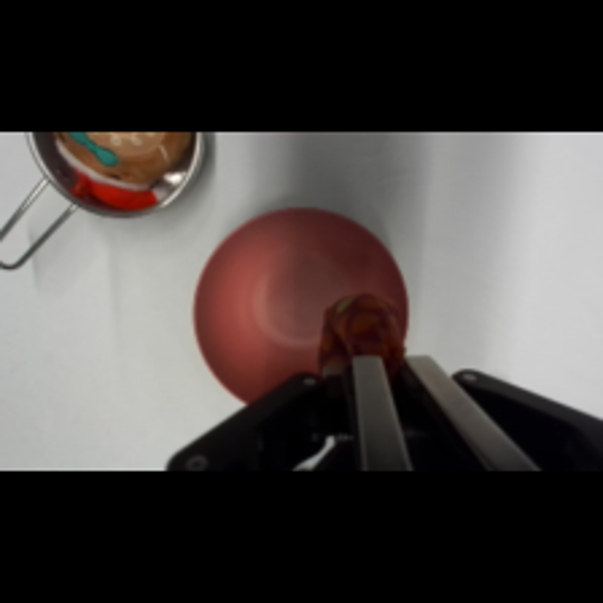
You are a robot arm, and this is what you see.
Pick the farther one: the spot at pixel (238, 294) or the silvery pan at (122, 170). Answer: the spot at pixel (238, 294)
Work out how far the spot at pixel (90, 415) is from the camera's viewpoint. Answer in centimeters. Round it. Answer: 34 centimeters
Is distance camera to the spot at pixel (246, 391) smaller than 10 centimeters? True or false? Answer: false
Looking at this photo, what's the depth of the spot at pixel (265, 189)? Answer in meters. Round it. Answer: 0.30 meters
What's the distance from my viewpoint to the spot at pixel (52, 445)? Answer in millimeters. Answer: 348 millimeters
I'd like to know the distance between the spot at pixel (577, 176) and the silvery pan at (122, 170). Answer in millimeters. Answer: 400 millimeters
